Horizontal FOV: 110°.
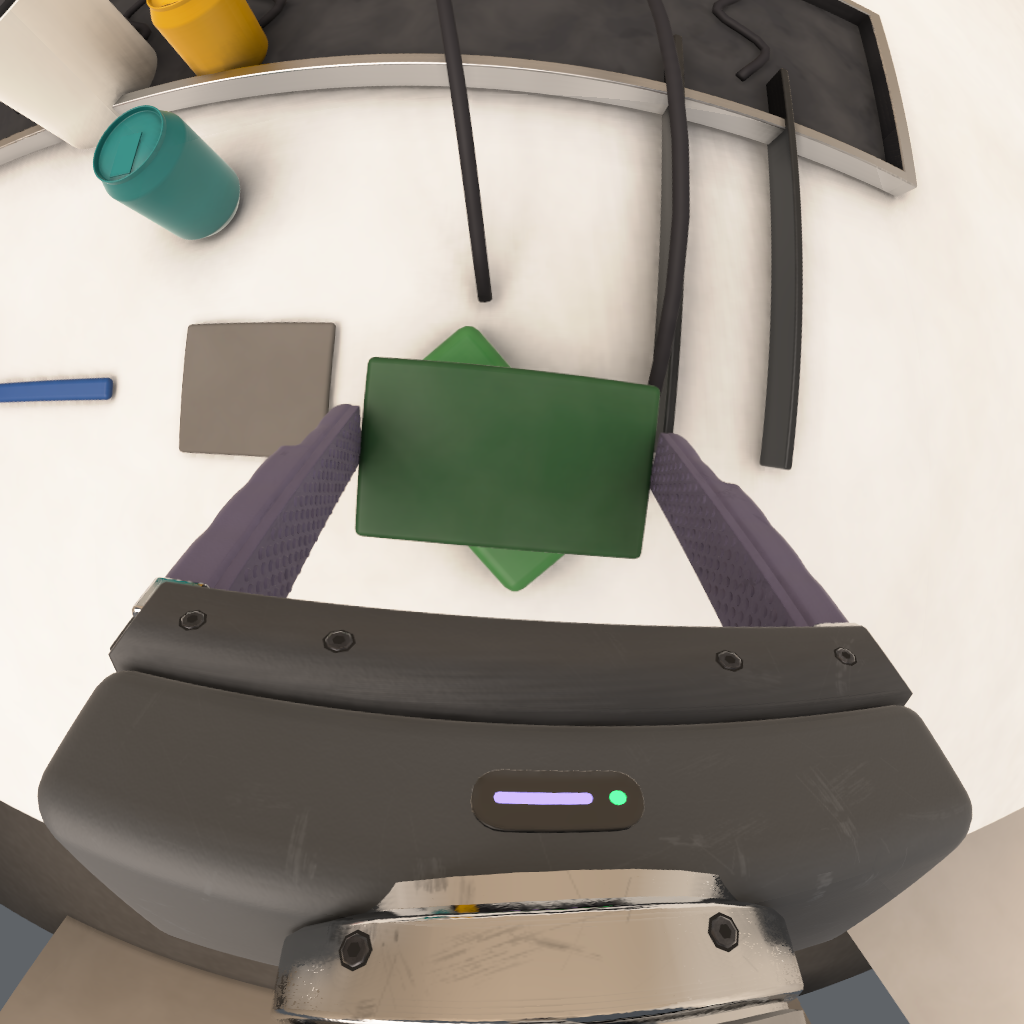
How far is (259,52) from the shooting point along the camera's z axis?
0.749ft

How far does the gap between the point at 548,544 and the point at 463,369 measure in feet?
0.25

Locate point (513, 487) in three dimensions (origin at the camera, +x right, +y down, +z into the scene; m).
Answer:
(0.001, -0.010, 0.207)

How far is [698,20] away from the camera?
0.816 ft

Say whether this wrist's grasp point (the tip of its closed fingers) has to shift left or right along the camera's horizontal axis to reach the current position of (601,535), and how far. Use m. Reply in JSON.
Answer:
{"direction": "right", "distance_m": 0.037}

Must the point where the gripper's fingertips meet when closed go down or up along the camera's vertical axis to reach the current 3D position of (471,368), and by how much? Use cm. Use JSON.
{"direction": "up", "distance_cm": 2.9}

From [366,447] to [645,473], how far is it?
0.365 ft

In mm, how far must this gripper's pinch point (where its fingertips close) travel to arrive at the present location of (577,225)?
166

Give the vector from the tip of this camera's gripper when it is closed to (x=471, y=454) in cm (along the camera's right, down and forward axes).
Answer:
(-1.5, 0.4, -0.3)

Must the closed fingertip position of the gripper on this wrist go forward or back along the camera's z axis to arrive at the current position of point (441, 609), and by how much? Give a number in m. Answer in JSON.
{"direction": "forward", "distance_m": 0.106}

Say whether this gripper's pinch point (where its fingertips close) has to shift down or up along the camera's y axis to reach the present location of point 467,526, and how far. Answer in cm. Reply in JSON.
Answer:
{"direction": "down", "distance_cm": 3.2}

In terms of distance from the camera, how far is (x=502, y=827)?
4.8 cm

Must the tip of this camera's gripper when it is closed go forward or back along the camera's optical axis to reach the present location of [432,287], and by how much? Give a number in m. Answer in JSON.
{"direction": "forward", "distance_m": 0.076}

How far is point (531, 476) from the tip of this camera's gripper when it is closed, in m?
0.01

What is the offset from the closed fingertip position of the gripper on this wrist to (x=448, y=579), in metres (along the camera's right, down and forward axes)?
(-0.036, 0.066, 0.103)

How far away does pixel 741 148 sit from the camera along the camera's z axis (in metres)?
0.28

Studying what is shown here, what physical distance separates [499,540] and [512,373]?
65 millimetres

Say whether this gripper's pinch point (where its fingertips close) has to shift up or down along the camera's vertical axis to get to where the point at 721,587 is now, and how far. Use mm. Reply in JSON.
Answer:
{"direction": "down", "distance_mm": 48}

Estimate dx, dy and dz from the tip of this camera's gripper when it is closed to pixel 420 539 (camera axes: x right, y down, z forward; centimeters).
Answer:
(-3.5, 3.7, 0.1)

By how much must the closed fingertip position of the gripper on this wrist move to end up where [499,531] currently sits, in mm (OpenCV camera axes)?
(-4, 34, 2)
